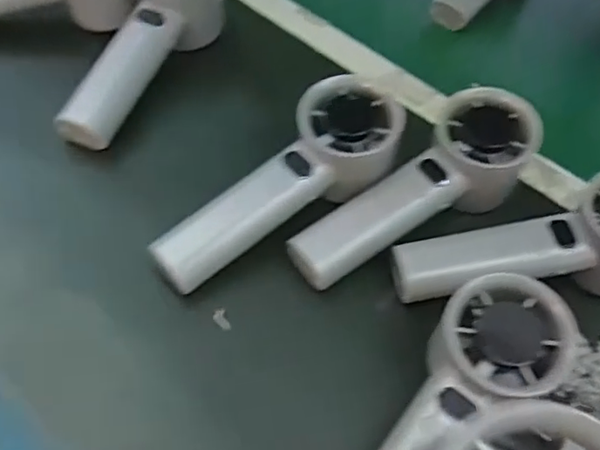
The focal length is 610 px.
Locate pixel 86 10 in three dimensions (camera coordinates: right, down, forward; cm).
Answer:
(-15.1, -15.2, 43.4)

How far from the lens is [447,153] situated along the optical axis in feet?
1.157

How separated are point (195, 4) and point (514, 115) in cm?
22.3

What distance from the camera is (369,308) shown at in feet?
1.137

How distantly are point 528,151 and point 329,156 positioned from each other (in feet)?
0.377

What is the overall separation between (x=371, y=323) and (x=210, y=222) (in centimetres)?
10.6

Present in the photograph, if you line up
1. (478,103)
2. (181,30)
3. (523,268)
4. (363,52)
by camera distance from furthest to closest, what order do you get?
(363,52)
(181,30)
(478,103)
(523,268)

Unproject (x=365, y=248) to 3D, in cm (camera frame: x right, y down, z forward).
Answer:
(3.7, 1.3, 34.3)

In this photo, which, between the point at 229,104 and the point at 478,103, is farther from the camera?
the point at 229,104

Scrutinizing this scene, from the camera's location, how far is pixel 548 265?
0.333m

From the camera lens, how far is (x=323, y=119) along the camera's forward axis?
35.5 cm

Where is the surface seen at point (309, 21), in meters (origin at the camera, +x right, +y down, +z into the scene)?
(0.007, -0.164, 0.494)

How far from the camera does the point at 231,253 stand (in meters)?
0.331

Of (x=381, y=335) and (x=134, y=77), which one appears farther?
(x=134, y=77)

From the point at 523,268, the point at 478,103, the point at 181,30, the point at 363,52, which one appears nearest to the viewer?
the point at 523,268

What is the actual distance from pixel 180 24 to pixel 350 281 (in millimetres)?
211

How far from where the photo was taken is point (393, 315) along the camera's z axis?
342mm

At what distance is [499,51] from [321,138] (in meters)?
0.372

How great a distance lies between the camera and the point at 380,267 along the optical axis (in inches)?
13.69

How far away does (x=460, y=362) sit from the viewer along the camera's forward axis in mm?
276

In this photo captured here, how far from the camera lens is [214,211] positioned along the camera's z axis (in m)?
0.336

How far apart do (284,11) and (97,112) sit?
0.194 m

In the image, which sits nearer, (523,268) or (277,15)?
(523,268)
